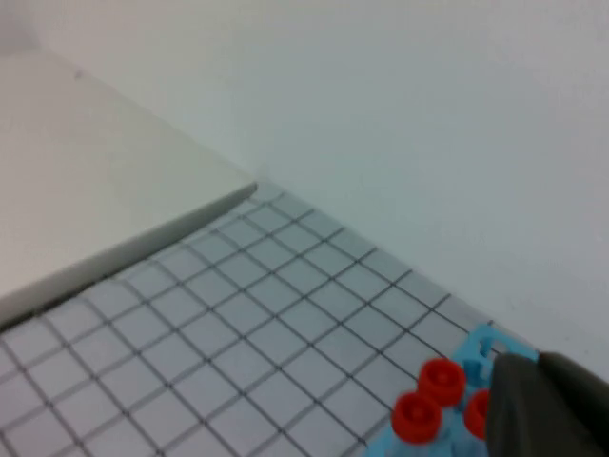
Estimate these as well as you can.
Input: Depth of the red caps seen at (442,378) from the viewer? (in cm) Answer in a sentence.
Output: The camera is 38.4 cm from the red caps seen at (442,378).
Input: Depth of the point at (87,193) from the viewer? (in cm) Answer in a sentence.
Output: The camera is 72.4 cm from the point at (87,193).
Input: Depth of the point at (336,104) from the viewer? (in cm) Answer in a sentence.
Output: The camera is 54.6 cm from the point at (336,104).
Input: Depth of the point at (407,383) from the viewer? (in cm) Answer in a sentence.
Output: The camera is 49.0 cm from the point at (407,383).
